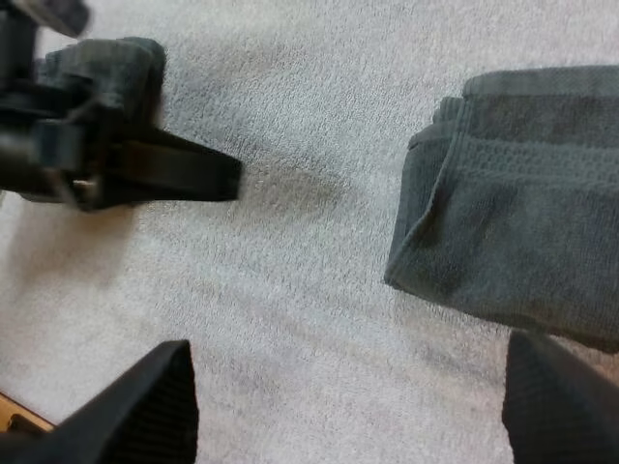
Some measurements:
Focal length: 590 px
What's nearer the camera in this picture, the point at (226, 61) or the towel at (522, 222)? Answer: The towel at (522, 222).
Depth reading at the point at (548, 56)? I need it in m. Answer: ~0.399m.
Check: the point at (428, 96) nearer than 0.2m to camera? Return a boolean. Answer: False
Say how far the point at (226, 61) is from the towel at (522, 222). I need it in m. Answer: ~0.311m.
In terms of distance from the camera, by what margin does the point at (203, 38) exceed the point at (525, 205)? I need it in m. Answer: ~0.195m.
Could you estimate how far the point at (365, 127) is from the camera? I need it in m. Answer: ~0.452m.
